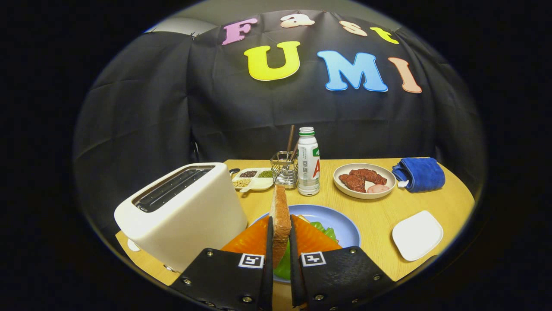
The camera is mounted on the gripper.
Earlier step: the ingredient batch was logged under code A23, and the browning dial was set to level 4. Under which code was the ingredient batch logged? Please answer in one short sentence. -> The ingredient batch was logged under code A23.
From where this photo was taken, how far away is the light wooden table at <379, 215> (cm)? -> 23.7 cm
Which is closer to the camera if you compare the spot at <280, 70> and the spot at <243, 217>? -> the spot at <243, 217>
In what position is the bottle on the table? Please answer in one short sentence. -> The bottle is standing upright.
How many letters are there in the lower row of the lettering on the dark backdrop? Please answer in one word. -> Three
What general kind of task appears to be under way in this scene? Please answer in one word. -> Cooking
